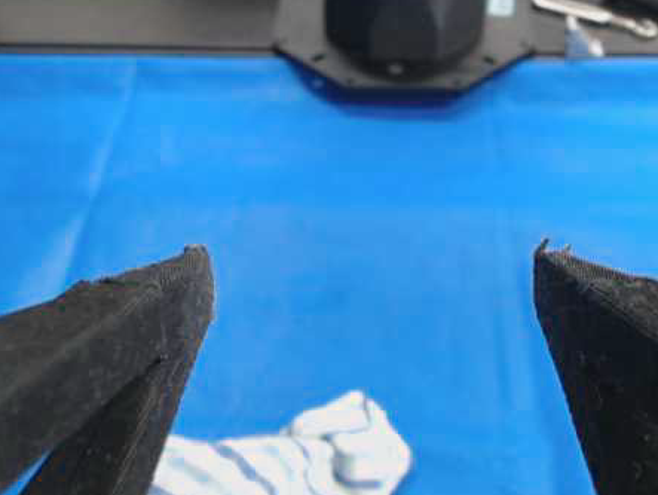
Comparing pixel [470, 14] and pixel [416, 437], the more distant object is pixel [470, 14].
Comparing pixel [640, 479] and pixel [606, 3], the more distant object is pixel [606, 3].
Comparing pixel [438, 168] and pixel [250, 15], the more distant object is pixel [250, 15].
